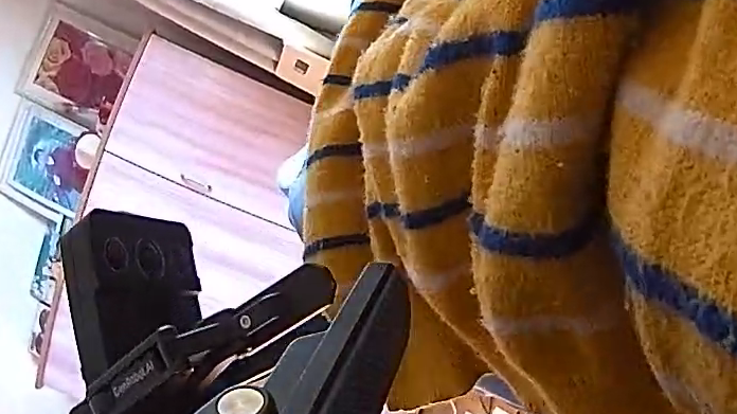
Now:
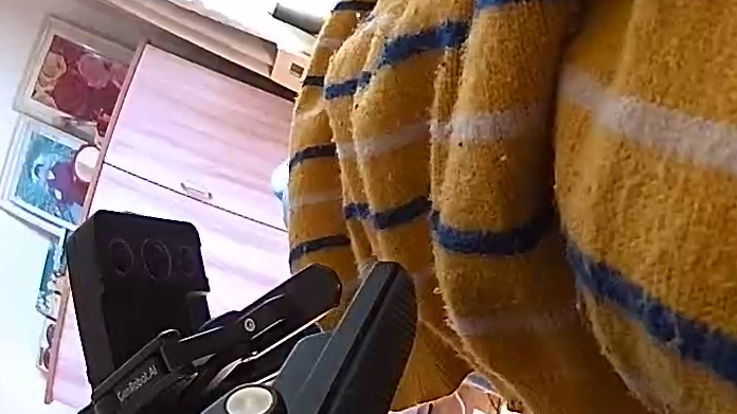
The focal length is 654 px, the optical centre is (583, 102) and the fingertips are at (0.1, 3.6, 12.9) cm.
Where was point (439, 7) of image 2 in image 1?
[491, 16]
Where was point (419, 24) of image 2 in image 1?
[468, 31]
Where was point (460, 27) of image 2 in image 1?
[513, 36]
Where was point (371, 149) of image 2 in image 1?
[407, 151]
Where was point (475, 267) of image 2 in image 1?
[519, 268]
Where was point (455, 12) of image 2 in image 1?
[508, 21]
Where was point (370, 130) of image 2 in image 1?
[407, 132]
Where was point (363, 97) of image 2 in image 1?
[402, 100]
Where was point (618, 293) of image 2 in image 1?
[670, 294]
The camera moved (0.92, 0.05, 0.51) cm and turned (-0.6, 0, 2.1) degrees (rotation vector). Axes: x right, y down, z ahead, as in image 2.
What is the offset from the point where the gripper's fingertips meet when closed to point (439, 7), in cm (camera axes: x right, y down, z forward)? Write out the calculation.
Match in image 1: (491, 16)
Lens distortion: small
Corrected for the turn = (491, 16) rotated by (0.6, 0, -2.1) degrees = (488, 12)
Parallax in x = 488 - 439 = 49 px
Pixels from centre = 488 - 583 = -95 px
Depth = (focal length * move right - pixels from centre * move ahead) / parallax = (654 * 0.92 - (-95) * 0.51) / 49 = (601.68 - (-48.45)) / 49 = 650.13 / 49 = 13.3 cm
Right of the camera = (x - centre x) * depth / focal length = (439 - 583) * 13.3 / 654 = -2.9 cm
Down from the camera = (y - centre y) * depth / focal length = (7 - 102) * 13.3 / 654 = -1.9 cm
Offset = (right, down, depth) - fingertips = (-2.9, -1.9, 13.3) - (0.1, 3.6, 12.9) = (-3.0, -5.5, 0.4) cm
Between the fingers? no
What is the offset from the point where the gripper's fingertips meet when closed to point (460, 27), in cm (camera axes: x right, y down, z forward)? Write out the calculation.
Match in image 1: (513, 36)
Lens distortion: small
Corrected for the turn = (513, 36) rotated by (0.6, 0, -2.1) degrees = (510, 32)
Parallax in x = 510 - 460 = 50 px
Pixels from centre = 510 - 583 = -73 px
Depth = (focal length * move right - pixels from centre * move ahead) / parallax = (654 * 0.92 - (-73) * 0.51) / 50 = (601.68 - (-37.23)) / 50 = 638.91 / 50 = 12.8 cm
Right of the camera = (x - centre x) * depth / focal length = (460 - 583) * 12.8 / 654 = -2.4 cm
Down from the camera = (y - centre y) * depth / focal length = (27 - 102) * 12.8 / 654 = -1.5 cm
Offset = (right, down, depth) - fingertips = (-2.4, -1.5, 12.8) - (0.1, 3.6, 12.9) = (-2.5, -5.1, -0.1) cm
Between the fingers? no
